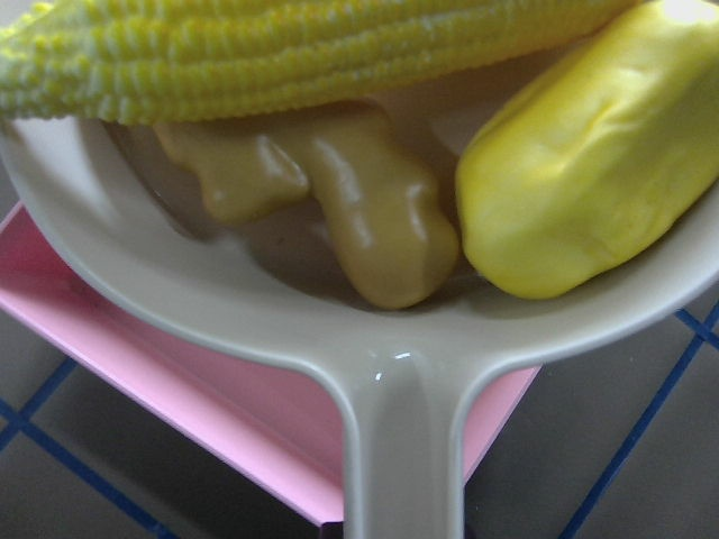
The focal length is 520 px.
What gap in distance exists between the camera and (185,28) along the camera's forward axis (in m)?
0.118

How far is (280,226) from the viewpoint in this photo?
0.181 meters

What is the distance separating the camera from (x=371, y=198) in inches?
6.08

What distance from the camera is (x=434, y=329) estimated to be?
5.87 inches

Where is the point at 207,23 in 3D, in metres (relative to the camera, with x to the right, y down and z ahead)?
(-0.035, -0.057, 0.120)

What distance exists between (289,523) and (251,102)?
366mm

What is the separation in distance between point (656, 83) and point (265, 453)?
1.057 feet

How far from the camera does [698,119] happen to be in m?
0.137

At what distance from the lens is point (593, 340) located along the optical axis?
0.132 m

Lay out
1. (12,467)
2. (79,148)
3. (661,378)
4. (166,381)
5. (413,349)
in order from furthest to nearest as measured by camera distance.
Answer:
(661,378)
(12,467)
(166,381)
(79,148)
(413,349)

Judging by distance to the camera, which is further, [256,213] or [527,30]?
[256,213]

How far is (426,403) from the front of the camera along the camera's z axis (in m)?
0.128

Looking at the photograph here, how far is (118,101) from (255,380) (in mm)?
314

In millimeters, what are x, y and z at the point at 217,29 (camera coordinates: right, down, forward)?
(-33, -56, 120)

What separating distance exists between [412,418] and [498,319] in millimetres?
42

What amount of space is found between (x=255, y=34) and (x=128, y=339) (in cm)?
32.5

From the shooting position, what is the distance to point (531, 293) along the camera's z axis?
0.152 metres

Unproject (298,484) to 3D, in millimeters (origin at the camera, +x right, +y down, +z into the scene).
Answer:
(-41, 143, 349)

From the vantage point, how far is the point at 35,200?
0.138 metres

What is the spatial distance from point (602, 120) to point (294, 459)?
1.074 feet

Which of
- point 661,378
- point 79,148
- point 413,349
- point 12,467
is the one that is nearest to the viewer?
point 413,349

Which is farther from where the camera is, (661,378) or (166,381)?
(661,378)

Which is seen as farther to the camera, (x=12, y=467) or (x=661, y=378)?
(x=661, y=378)
